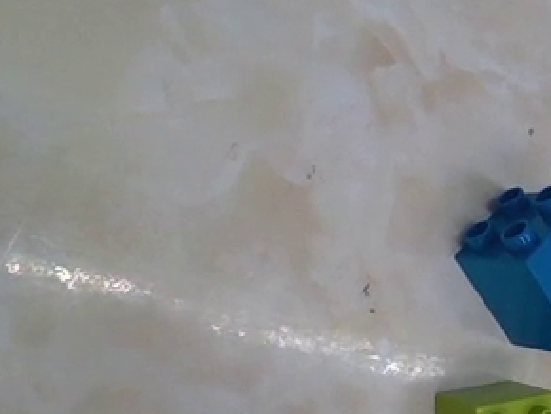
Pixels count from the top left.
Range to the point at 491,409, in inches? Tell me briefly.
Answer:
Close to 8.1 inches.
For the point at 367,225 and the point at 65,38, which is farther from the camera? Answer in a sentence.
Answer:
I'd go with the point at 367,225.
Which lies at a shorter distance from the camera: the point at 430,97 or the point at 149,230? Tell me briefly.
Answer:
Looks like the point at 149,230.
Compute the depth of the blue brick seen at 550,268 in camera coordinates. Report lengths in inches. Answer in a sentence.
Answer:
The blue brick seen at 550,268 sits about 7.9 inches away.
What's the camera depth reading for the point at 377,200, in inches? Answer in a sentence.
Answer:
The point at 377,200 sits about 8.4 inches away.
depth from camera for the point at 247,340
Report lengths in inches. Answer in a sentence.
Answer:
Its depth is about 7.7 inches.
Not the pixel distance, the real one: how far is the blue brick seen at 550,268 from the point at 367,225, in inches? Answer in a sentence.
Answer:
My estimate is 2.1 inches.
